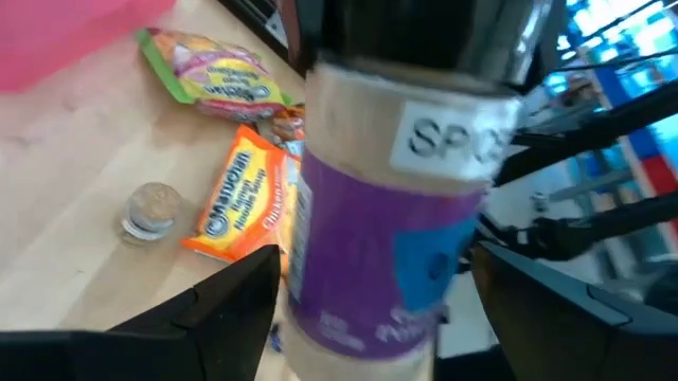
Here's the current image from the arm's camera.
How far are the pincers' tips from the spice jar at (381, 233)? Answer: around 0.039 meters
